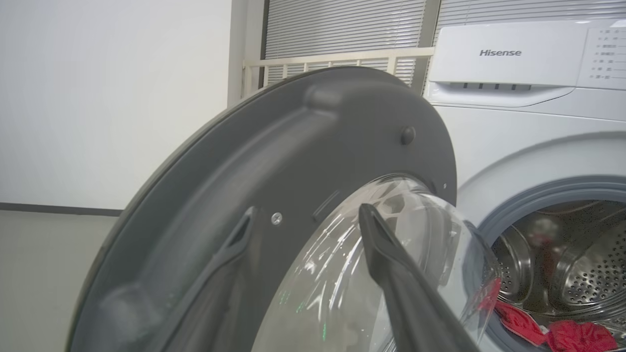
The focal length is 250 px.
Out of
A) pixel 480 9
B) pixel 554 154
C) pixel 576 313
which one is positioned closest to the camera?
pixel 554 154

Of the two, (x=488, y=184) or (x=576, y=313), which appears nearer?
(x=488, y=184)

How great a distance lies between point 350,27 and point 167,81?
1.127m

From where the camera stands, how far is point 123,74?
1.293 metres

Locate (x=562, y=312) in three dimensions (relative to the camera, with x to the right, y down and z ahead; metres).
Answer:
(0.676, 0.368, 0.605)

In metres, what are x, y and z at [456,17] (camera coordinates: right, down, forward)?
(0.702, -0.773, 1.202)

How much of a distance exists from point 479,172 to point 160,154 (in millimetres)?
1551

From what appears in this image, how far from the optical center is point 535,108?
1.146ft

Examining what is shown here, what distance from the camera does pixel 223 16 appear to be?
1.398 m

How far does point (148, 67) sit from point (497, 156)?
5.367 feet

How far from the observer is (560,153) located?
346 millimetres

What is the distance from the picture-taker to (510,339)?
0.402m

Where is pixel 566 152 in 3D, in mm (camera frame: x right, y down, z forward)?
(367, -35, 342)

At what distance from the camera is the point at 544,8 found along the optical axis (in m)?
1.002

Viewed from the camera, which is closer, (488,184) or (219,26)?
(488,184)

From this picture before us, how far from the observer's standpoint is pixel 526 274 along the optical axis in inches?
25.68

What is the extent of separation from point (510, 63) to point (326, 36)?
4.843 feet

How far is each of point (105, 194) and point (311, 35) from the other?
5.282 feet

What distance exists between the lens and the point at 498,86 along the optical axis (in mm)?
377

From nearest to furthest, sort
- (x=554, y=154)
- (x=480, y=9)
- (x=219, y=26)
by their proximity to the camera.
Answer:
(x=554, y=154) < (x=480, y=9) < (x=219, y=26)

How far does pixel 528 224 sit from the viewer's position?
64.7 centimetres

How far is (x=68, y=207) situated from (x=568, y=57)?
1961mm
